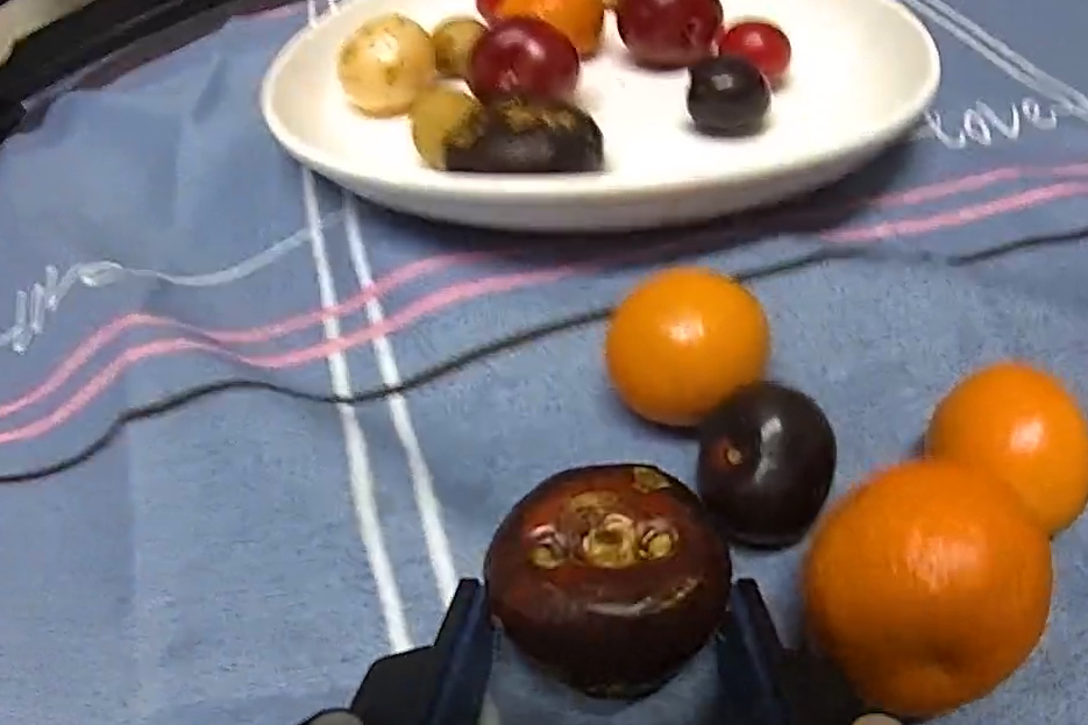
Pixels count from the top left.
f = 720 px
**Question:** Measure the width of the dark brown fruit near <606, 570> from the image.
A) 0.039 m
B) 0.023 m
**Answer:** A

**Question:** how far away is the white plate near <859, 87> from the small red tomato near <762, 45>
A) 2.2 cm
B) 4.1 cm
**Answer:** B

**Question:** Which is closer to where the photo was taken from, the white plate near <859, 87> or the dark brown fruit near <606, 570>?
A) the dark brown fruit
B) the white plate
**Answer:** A

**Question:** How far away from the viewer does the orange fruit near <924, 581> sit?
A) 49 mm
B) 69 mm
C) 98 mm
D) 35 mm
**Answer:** C

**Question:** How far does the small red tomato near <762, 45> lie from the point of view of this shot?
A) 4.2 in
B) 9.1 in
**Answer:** B

